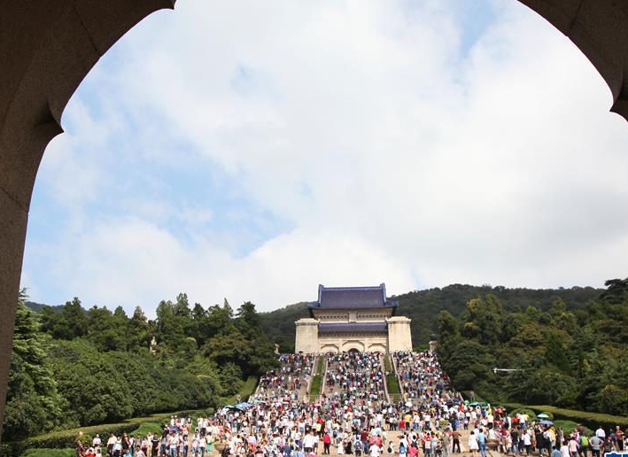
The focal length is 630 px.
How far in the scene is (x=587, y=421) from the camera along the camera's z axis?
27.3 meters

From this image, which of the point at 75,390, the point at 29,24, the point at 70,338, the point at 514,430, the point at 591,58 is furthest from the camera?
the point at 70,338

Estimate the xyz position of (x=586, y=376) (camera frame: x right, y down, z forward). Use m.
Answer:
(14.57, 7.93, 32.77)

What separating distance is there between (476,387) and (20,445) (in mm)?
33804

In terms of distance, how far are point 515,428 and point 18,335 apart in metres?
19.2

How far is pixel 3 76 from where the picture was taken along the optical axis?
4354 millimetres

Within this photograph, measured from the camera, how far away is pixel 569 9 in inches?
199

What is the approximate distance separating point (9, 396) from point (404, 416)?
1649 cm

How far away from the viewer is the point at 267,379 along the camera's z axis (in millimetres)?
56212

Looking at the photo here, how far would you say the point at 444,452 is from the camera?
2082 centimetres

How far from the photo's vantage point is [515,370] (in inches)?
1696

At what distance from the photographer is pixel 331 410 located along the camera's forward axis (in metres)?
35.1

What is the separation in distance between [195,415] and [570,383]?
23.1 meters

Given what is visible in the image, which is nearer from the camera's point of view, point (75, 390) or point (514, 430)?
point (514, 430)

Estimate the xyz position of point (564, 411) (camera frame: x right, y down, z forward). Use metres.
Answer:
(12.87, 9.39, 31.53)

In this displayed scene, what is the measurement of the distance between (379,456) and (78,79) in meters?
19.3

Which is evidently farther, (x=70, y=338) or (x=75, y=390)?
(x=70, y=338)

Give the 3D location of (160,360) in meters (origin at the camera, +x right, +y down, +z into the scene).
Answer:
(-12.17, 10.49, 50.57)

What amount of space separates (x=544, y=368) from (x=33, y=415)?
1181 inches

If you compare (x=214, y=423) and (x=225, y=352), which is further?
(x=225, y=352)

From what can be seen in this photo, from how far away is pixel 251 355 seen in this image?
57276 mm

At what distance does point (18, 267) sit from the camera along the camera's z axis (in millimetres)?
4881

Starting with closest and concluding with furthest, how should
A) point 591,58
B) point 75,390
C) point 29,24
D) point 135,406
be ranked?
point 29,24, point 591,58, point 75,390, point 135,406
